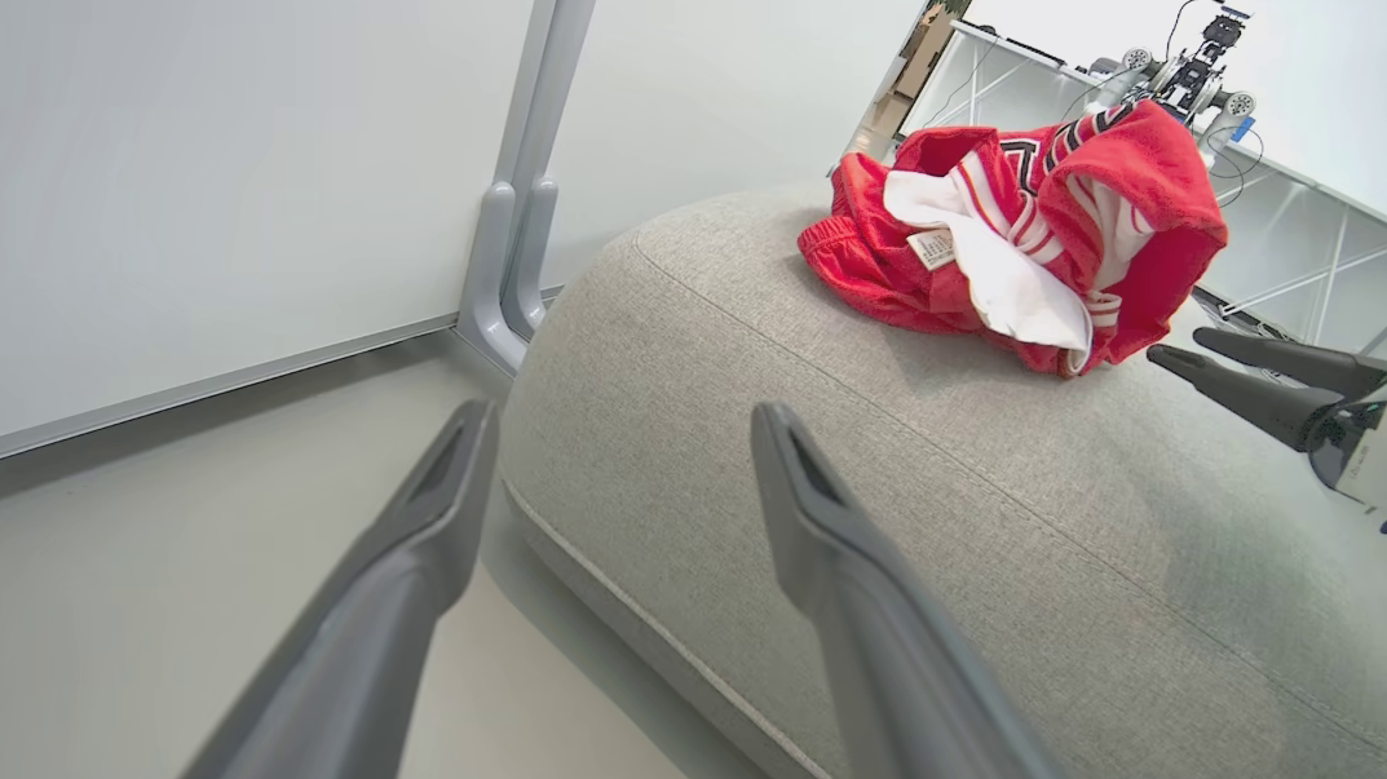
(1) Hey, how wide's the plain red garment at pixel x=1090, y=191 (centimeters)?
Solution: 13.7 cm
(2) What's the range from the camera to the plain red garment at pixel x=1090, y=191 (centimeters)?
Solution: 32.7 cm
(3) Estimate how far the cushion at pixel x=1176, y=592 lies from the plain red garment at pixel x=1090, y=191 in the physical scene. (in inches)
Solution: 8.1 in
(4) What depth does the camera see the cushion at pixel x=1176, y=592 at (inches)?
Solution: 11.3 in
